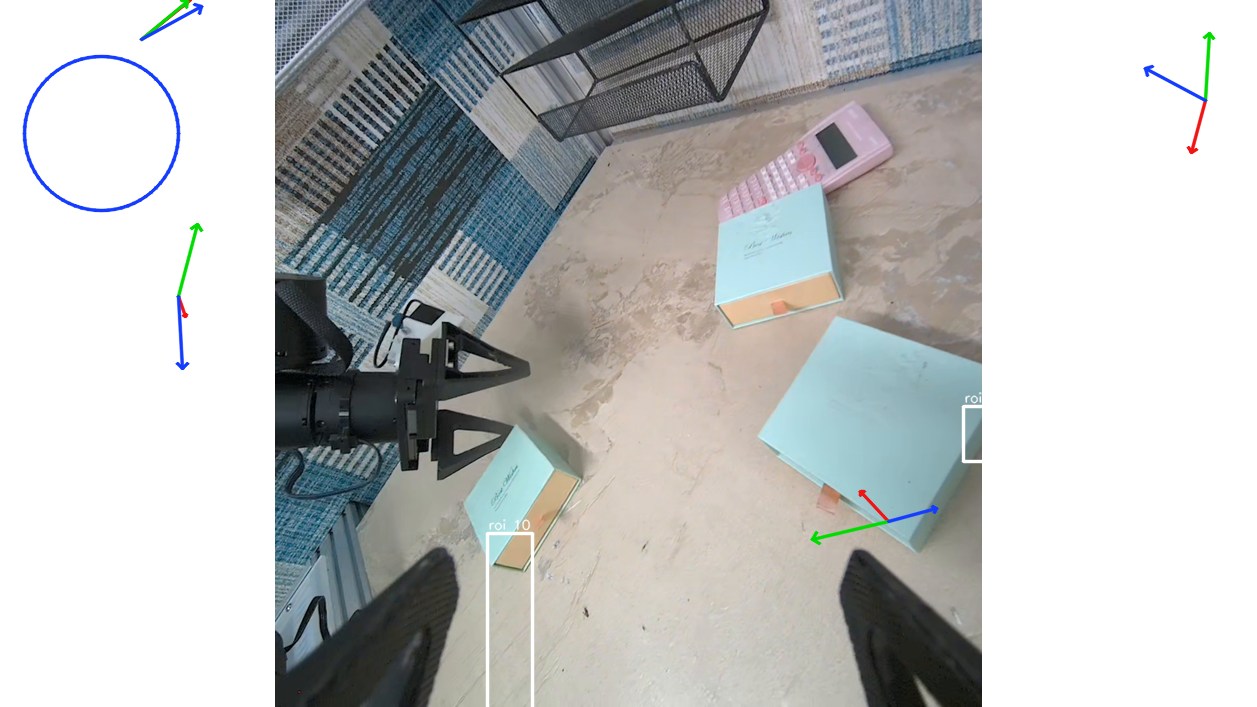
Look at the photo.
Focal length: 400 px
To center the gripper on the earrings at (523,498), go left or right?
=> Relative to the gripper, the earrings at (523,498) is on the left.
